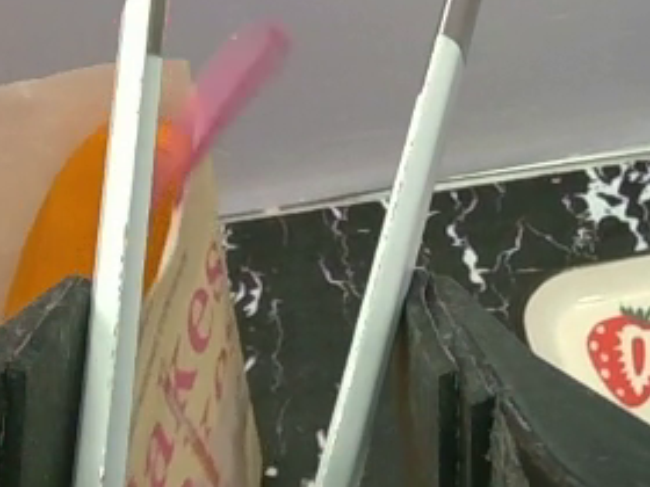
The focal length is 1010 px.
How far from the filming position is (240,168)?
69.2 centimetres

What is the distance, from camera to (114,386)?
0.446ft

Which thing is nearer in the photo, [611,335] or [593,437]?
[593,437]

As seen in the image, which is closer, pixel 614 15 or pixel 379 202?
pixel 614 15

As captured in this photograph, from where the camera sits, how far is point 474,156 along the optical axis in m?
0.686

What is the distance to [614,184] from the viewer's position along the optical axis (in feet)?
2.171

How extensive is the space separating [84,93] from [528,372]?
293 mm

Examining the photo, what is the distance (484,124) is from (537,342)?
0.172 m

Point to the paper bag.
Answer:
(189, 393)

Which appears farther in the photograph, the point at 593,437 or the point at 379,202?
the point at 379,202

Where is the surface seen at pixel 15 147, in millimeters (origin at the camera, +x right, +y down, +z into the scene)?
(-116, -36, 374)

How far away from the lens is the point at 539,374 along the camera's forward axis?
0.106m

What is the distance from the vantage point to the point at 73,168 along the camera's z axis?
0.382 m

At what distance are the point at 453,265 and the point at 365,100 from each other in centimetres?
12.2

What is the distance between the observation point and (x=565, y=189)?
66.6cm

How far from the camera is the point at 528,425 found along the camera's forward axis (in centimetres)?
9.1

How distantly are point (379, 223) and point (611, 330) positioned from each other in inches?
6.58

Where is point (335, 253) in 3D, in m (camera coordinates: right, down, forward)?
(0.006, 0.006, 0.655)
